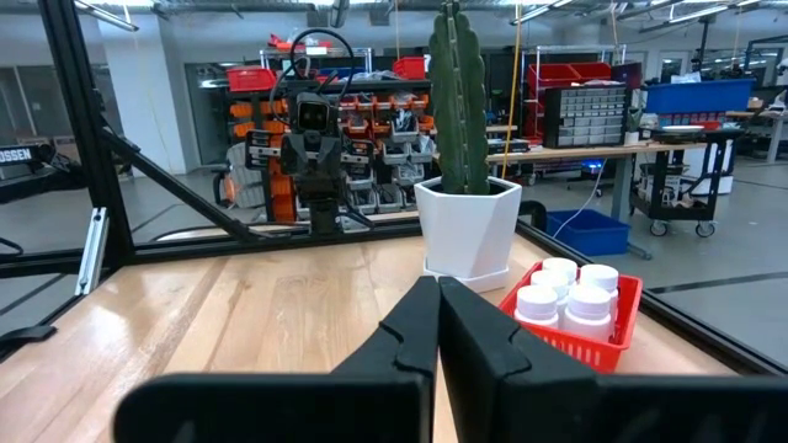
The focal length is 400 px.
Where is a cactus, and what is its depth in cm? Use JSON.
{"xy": [456, 62], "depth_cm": 47.4}
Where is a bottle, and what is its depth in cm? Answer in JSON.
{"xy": [586, 318], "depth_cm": 36.8}
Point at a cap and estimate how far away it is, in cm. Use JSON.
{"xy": [597, 275], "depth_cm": 40.3}
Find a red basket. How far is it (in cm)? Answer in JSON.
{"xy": [595, 352], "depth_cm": 32.7}
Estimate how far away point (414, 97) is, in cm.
234.5
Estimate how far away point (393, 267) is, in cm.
63.7
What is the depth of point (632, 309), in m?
0.37
